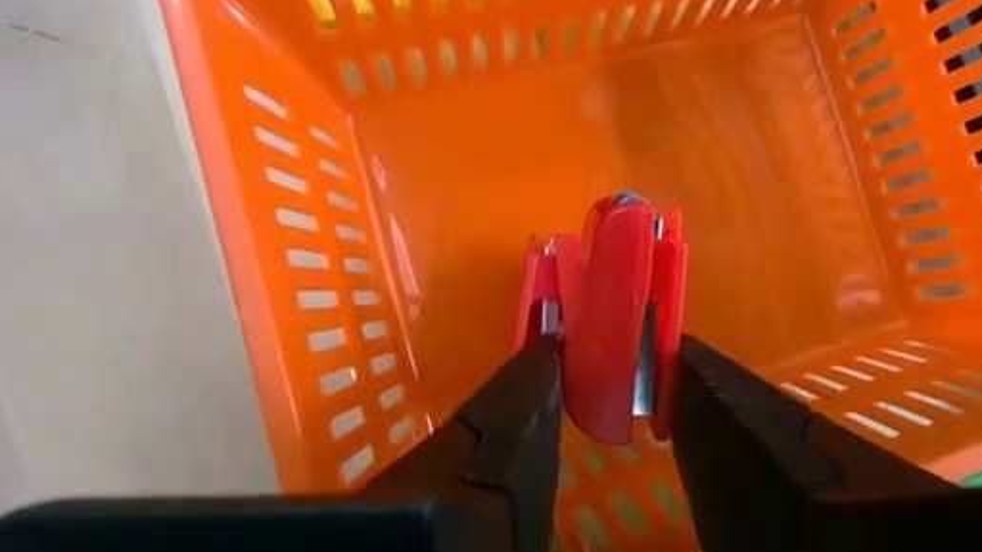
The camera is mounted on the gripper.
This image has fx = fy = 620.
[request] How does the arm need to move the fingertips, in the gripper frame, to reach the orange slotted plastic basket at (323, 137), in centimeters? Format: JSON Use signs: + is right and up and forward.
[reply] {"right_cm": -6.0, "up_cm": 3.3, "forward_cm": 3.0}
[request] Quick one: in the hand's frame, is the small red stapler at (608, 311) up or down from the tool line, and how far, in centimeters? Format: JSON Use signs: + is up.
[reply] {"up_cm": 1.4}
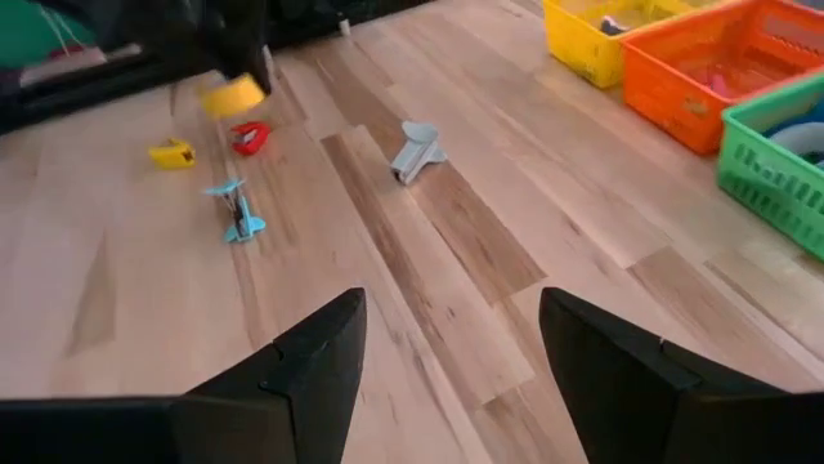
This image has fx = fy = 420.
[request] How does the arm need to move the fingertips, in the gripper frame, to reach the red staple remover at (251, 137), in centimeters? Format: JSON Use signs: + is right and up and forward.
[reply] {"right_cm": -17.3, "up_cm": 0.1, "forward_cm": 30.4}
